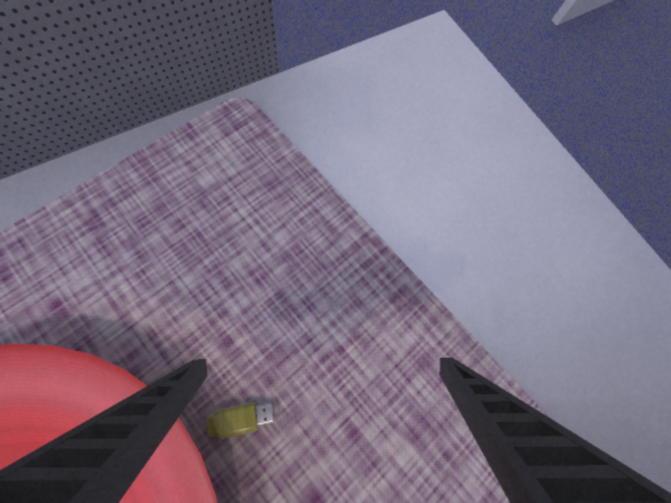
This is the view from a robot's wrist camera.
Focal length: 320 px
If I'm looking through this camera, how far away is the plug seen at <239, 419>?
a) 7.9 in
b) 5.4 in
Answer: b
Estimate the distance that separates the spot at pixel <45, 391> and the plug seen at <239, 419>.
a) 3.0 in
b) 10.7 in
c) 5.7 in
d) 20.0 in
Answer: a
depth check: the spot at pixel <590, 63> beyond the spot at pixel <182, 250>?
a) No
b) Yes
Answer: b
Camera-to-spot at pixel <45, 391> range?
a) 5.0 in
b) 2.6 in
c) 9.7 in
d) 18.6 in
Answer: a
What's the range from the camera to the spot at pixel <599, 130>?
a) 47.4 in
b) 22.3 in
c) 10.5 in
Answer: a
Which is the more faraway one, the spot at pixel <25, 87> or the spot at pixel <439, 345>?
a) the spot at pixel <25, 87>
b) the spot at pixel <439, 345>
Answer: a
